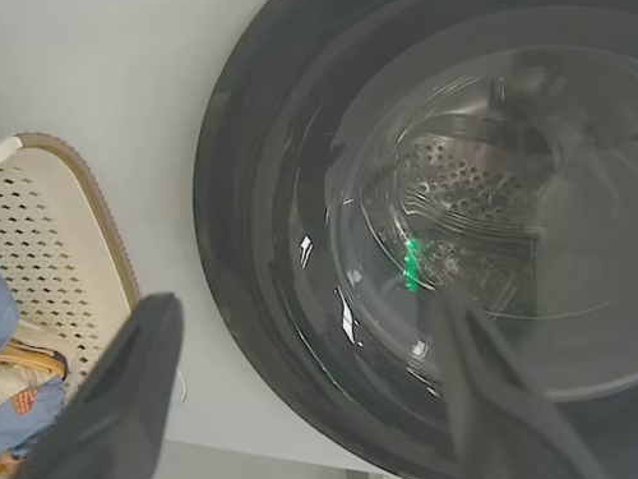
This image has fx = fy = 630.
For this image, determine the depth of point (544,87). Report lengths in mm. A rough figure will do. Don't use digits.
four hundred fourteen millimetres

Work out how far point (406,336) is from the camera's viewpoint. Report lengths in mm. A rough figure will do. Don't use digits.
five hundred forty-three millimetres

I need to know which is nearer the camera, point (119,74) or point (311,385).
point (119,74)

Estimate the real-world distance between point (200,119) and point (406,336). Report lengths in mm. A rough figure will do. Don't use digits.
two hundred forty-eight millimetres

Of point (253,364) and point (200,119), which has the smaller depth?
point (200,119)

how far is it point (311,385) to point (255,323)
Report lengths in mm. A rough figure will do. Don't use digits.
seventy-four millimetres

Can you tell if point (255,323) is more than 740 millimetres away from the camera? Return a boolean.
false

